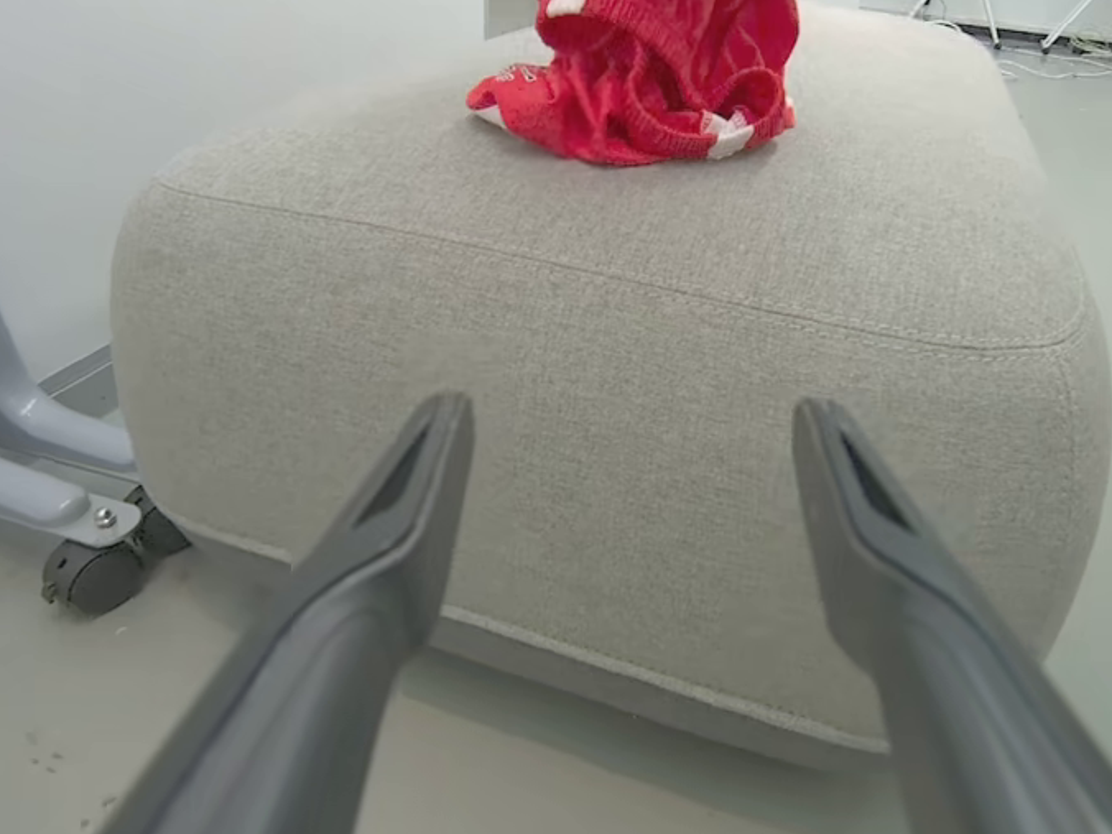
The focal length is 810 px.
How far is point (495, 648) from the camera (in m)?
0.472
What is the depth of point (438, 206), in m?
0.400
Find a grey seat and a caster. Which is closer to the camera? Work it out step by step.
Grey seat: at (622, 305), depth ≈ 36.4 cm
Caster: at (94, 576), depth ≈ 56.2 cm
Depths: 36.4 < 56.2
Closer: grey seat
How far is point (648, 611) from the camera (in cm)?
40.6
